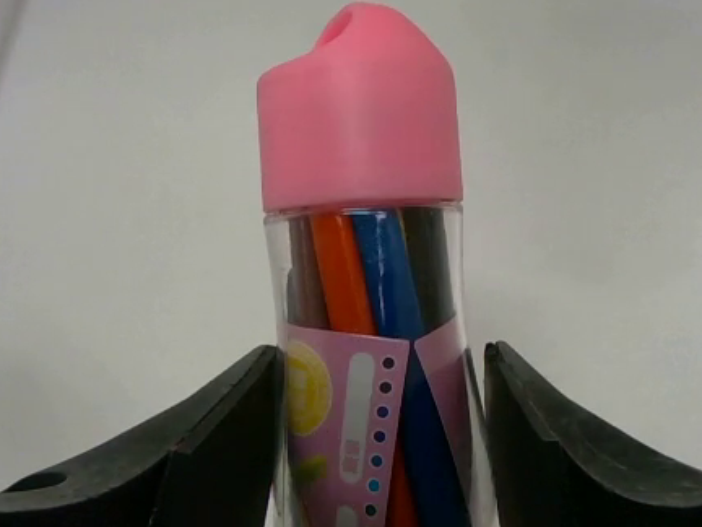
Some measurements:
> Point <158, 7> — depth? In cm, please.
51.5
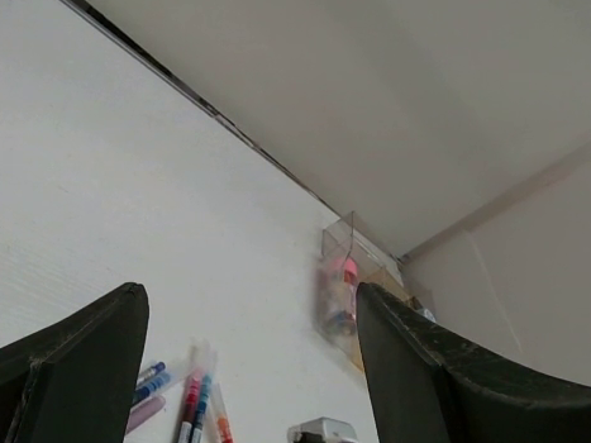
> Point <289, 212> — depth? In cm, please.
76.0
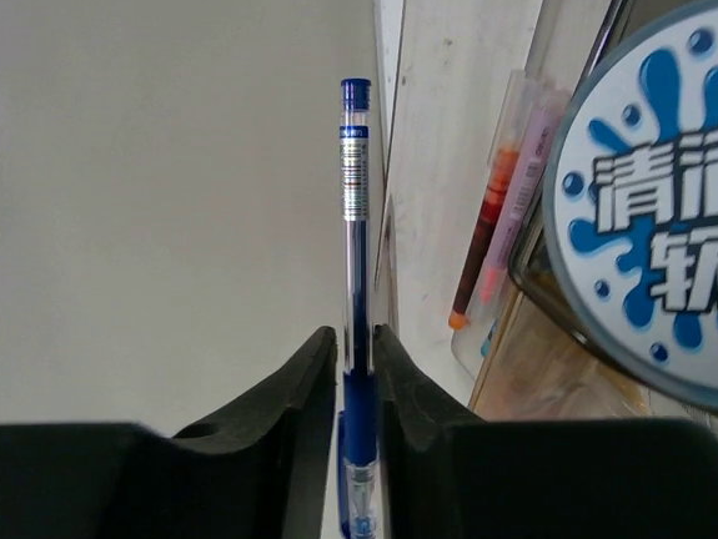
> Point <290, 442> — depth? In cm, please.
6.8
